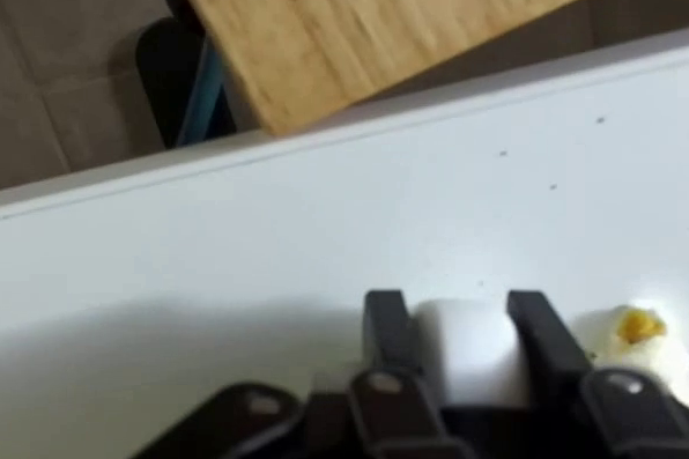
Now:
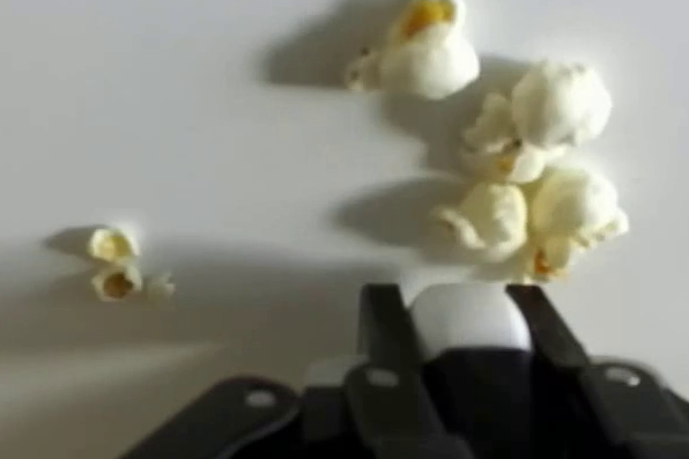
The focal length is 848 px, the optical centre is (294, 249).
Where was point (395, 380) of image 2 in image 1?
on the gripper
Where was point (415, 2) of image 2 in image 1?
[627, 313]
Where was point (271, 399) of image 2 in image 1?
on the gripper
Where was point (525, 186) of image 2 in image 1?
out of view
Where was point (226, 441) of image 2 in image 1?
on the gripper
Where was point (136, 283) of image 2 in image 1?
out of view
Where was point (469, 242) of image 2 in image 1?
out of view
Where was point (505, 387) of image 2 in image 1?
moved
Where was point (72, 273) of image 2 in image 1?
out of view
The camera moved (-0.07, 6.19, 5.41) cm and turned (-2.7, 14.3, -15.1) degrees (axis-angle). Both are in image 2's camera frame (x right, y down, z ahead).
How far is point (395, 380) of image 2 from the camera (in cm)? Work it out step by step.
In image 1: it moves with the camera, so can't triangulate
Depth by eye: about 12.6 cm
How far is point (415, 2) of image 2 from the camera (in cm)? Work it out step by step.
In image 1: (627, 313)
Lens distortion: small
Corrected for the turn = (627, 313) rotated by (2.7, -14.3, 15.1) degrees = (381, 323)
Shift in y = 323 - 2 = 321 px
Pixels from centre = 323 - 249 = 74 px
Depth = (focal length * move down - pixels from centre * move ahead) / shift = (848 * 6.19 - 74 * 5.41) / 321 = (5249.12 - 400.34) / 321 = 4848.78 / 321 = 15.1 cm
